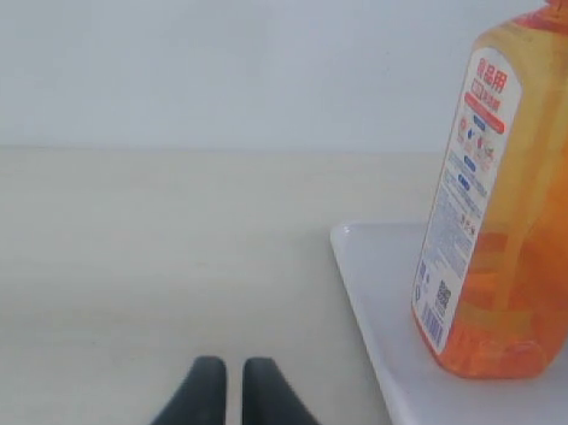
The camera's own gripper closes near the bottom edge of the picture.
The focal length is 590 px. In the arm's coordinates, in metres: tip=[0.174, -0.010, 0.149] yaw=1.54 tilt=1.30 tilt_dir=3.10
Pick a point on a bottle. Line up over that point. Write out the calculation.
Bottle: at (533, 187)
Where the gripper would land: below the picture
Gap right in the picture ≈ 0.147 m
Gap up in the picture ≈ 0.190 m
Picture right, in the arm's axes = (cos(yaw), sin(yaw)) = (cos(1.54), sin(1.54)) = (0.031, 1.000)
Picture up, in the arm's axes = (-sin(yaw), cos(yaw)) = (-1.000, 0.031)
Move = gap right × picture right + gap up × picture up = 0.147 × (0.031, 1.000) + 0.190 × (-1.000, 0.031) = (-0.185, 0.153) m
Goal = tip + move = (0.174, -0.010) + (-0.185, 0.153) = (-0.011, 0.143) m
Distance to move = √((-0.185)² + 0.153²) = 0.240 m
Already lined up (within 0.02 m)? 0.240 ≥ 0.02, so no
